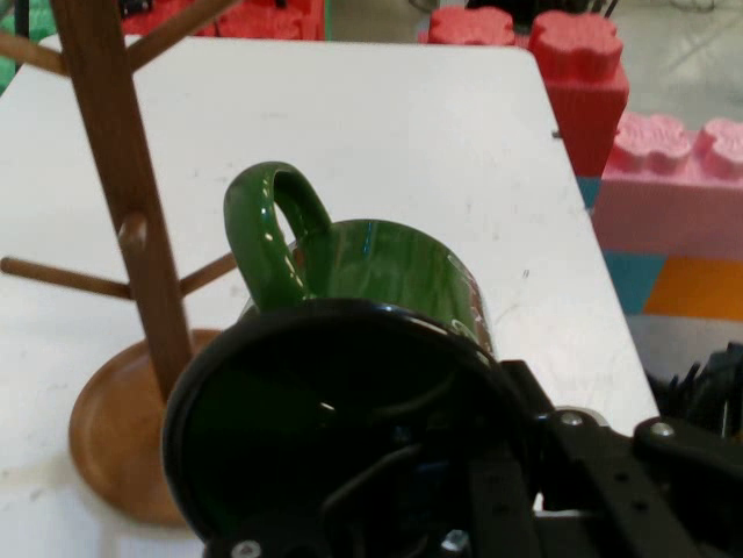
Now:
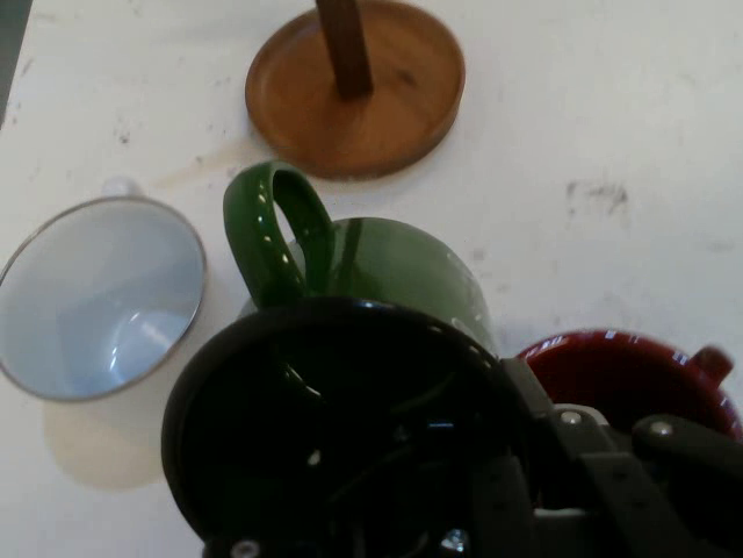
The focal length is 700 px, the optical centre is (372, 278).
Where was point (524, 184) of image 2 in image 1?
out of view
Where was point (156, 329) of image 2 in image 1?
out of view
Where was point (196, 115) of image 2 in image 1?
[18, 421]
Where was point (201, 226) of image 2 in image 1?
out of view
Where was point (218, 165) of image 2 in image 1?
[23, 486]
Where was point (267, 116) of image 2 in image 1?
[89, 442]
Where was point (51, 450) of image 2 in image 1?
out of view
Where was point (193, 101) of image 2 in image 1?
[20, 405]
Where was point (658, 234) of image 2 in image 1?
out of view
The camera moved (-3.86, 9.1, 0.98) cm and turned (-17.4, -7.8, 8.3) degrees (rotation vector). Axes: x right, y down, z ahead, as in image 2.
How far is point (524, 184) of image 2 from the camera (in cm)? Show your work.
Match in image 1: out of view, so can't triangulate
Depth by eye ≈ 43.5 cm
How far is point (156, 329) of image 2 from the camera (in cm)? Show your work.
Match in image 1: out of view, so can't triangulate
Depth by eye ≈ 41.6 cm
